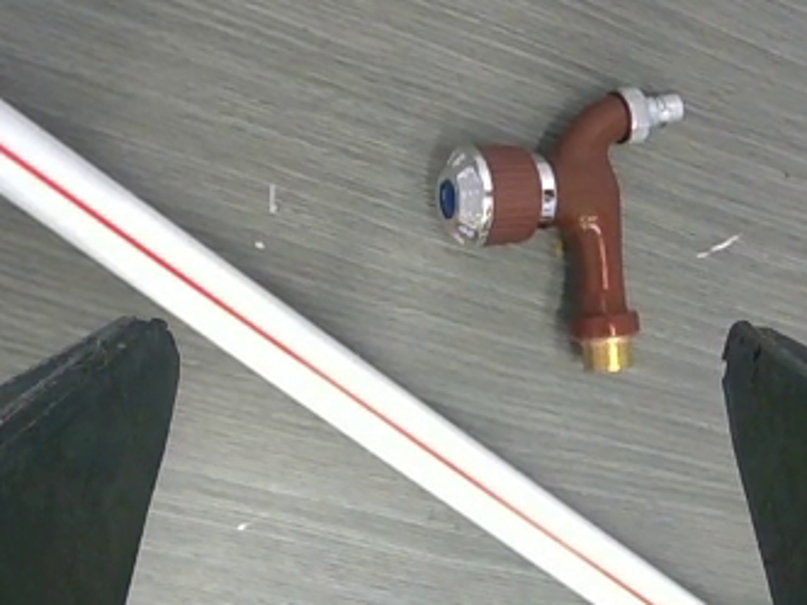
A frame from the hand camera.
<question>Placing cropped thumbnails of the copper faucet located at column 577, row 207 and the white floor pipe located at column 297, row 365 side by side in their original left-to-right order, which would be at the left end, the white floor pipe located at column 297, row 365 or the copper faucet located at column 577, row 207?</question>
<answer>the white floor pipe</answer>
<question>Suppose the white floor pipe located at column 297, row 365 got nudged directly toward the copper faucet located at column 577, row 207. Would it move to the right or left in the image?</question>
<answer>right</answer>
